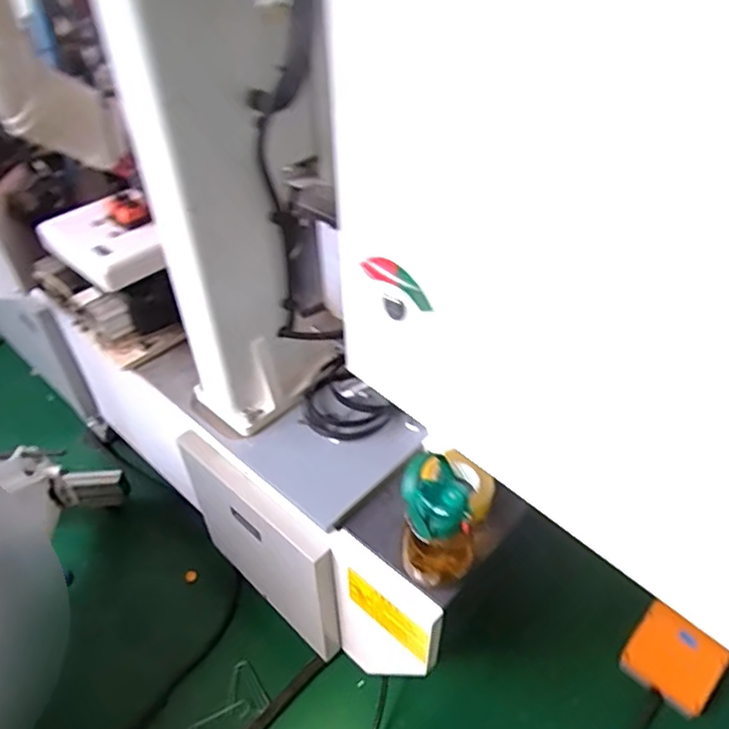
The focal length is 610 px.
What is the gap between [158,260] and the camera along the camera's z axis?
4.146ft

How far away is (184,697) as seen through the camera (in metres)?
1.443

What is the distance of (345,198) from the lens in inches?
17.98

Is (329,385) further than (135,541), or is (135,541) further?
(135,541)

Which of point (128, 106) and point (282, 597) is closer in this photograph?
point (128, 106)

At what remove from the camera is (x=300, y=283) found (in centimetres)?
154.6

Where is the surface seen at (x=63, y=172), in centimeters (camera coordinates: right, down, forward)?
(-71.9, -45.8, 147.0)

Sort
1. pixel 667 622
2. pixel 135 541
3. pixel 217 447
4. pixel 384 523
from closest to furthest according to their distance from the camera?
pixel 384 523 < pixel 217 447 < pixel 667 622 < pixel 135 541

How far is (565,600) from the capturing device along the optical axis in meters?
1.648

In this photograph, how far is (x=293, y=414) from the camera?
1.234 m

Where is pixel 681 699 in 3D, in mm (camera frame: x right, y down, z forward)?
(734, 777, 1405)

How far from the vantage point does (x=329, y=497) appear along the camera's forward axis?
4.104 ft

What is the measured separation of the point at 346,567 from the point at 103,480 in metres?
0.953

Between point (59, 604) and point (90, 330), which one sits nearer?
point (90, 330)

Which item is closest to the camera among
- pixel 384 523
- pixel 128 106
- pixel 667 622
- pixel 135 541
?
pixel 128 106

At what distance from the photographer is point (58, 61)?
1568mm

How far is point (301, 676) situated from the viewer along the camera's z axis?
145.8cm

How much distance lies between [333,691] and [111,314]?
1.000 metres

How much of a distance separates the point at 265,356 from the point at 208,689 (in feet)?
2.753

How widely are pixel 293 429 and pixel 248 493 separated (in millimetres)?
155

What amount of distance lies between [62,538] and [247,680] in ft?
2.234

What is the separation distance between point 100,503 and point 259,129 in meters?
1.300

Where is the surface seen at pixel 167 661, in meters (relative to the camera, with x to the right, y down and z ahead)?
(-0.484, 0.729, 1.499)
